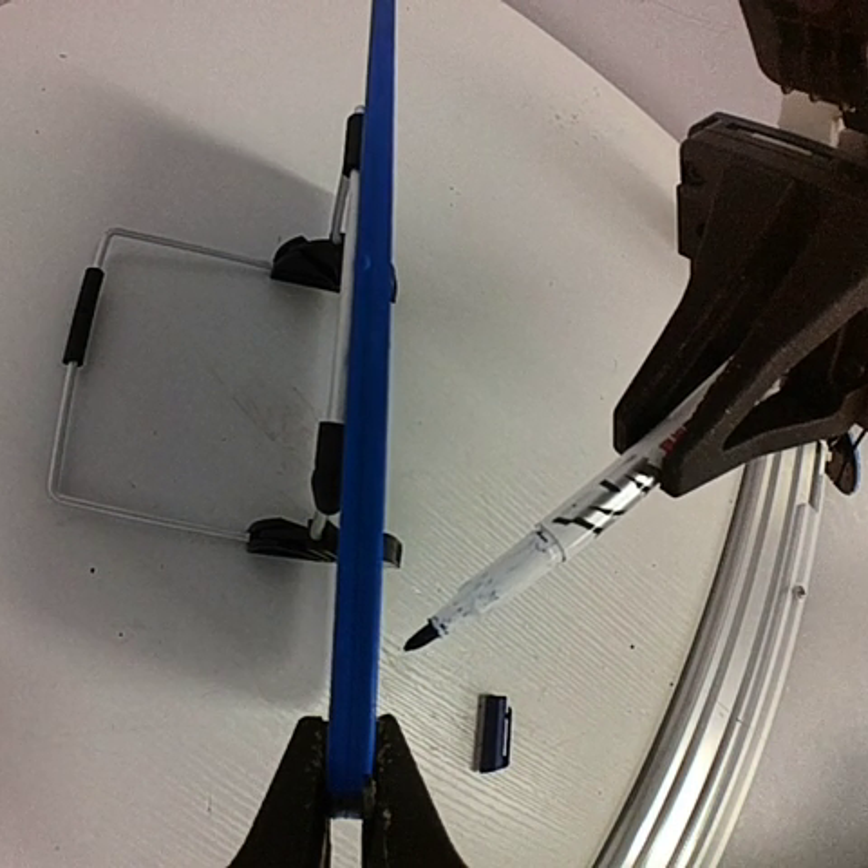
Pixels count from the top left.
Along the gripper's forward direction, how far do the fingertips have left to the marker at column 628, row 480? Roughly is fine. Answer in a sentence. In the pointing direction, the distance still to close between the jaws and the marker at column 628, row 480 is 4 cm.
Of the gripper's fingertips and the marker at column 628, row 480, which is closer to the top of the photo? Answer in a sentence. The marker at column 628, row 480 is closer to the top edge than the gripper's fingertips.
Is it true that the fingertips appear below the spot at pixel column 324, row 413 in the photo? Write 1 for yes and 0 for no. 1.
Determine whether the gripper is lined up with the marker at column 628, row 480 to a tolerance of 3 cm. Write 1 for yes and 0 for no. 0
